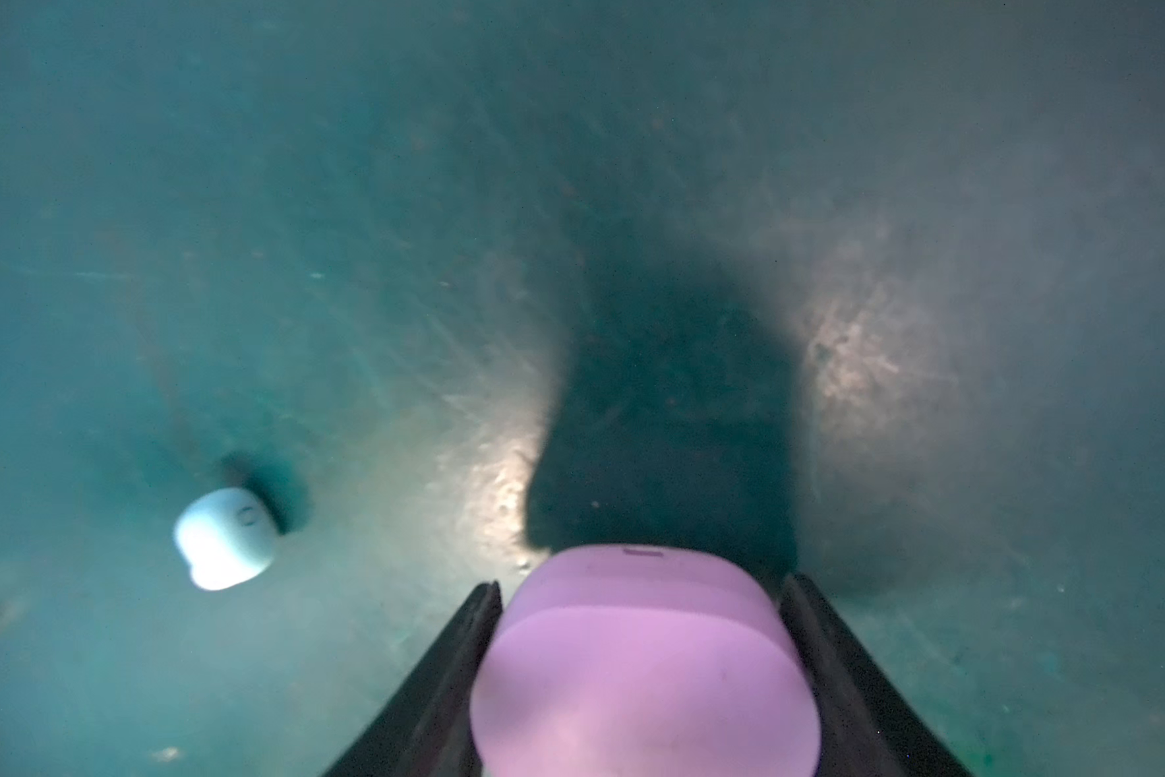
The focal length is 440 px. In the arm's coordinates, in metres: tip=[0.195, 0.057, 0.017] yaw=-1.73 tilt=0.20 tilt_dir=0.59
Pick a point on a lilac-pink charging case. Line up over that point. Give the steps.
Lilac-pink charging case: at (647, 671)
Going straight down, the gripper lands at: (646, 612)
Offset right in the image ≈ 0.002 m
Offset up in the image ≈ 0.007 m (measured in the arm's xy plane; from this camera angle, the point appears below the landing spot)
Image right, in the arm's axes = (cos(yaw), sin(yaw)) = (cos(-1.73), sin(-1.73)) = (-0.159, -0.987)
Image up, in the arm's axes = (-sin(yaw), cos(yaw)) = (0.987, -0.159)
Move = offset right × image right + offset up × image up = 0.002 × (-0.159, -0.987) + 0.007 × (0.987, -0.159) = (0.007, -0.003) m
Target = tip + move = (0.195, 0.057) + (0.007, -0.003) = (0.202, 0.054) m
Distance to move = √(0.007² + (-0.003)²) = 0.008 m
Lined up before moving (within 0.02 m)? 0.008 < 0.02, so yes
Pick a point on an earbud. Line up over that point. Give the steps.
Earbud: at (225, 537)
Going straight down, the gripper lands at: (646, 612)
Offset right in the image ≈ -0.099 m
Offset up in the image ≈ 0.008 m
Image right, in the arm's axes = (cos(yaw), sin(yaw)) = (cos(-1.73), sin(-1.73)) = (-0.159, -0.987)
Image up, in the arm's axes = (-sin(yaw), cos(yaw)) = (0.987, -0.159)
Move = offset right × image right + offset up × image up = -0.099 × (-0.159, -0.987) + 0.008 × (0.987, -0.159) = (0.024, 0.096) m
Target = tip + move = (0.195, 0.057) + (0.024, 0.096) = (0.219, 0.153) m
Distance to move = √(0.024² + 0.096²) = 0.099 m
Lined up before moving (within 0.02 m)? 0.099 ≥ 0.02, so no
